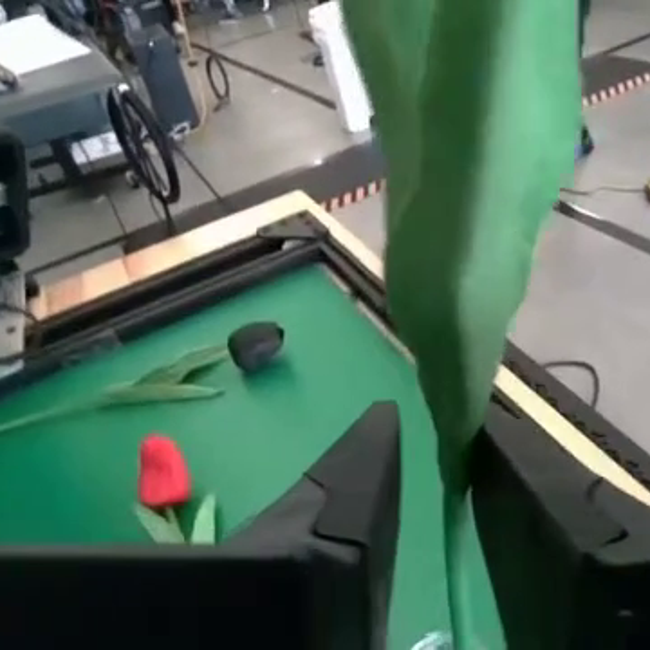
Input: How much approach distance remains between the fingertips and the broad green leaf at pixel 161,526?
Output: Close to 7.5 inches.
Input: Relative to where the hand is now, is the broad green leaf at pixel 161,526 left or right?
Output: My answer: left.
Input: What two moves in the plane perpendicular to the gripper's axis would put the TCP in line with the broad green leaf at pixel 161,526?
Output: The gripper should go 5.6 inches left and 7.1 inches down.
